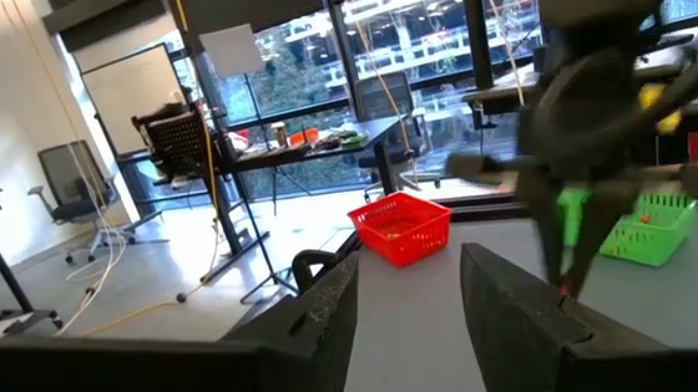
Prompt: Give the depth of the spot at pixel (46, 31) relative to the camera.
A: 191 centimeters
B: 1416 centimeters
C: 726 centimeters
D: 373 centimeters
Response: D

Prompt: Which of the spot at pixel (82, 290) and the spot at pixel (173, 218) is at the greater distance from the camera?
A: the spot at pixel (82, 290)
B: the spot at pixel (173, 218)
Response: B

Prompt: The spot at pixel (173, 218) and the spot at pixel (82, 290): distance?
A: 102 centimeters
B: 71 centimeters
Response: A

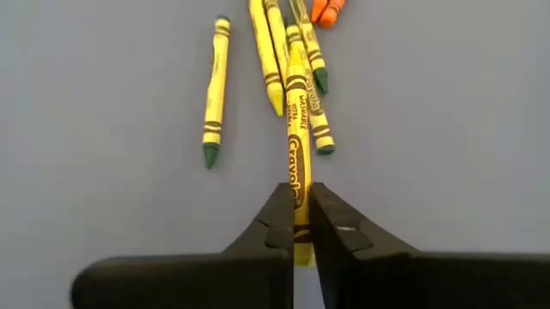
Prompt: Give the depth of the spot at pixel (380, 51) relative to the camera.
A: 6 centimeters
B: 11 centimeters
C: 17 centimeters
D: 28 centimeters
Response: C

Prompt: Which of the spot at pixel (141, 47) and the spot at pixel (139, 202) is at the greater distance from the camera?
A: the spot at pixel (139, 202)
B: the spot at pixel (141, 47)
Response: B

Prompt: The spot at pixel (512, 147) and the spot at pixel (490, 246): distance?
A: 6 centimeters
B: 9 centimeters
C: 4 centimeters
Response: A

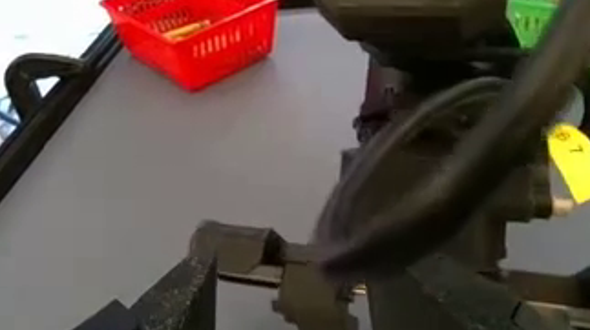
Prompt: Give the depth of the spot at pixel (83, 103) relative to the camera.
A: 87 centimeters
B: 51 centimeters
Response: B

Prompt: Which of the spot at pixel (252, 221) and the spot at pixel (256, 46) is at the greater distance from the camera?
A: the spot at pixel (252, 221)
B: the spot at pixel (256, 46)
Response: B

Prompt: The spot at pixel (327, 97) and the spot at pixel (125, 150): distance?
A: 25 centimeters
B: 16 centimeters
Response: B

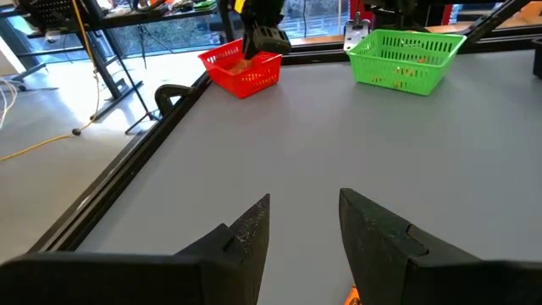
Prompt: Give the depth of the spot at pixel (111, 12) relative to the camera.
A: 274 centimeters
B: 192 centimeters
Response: B

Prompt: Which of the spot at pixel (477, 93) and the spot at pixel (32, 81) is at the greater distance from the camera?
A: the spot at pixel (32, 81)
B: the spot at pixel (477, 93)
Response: A

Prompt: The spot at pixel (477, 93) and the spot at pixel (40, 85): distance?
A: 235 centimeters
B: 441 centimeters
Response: B

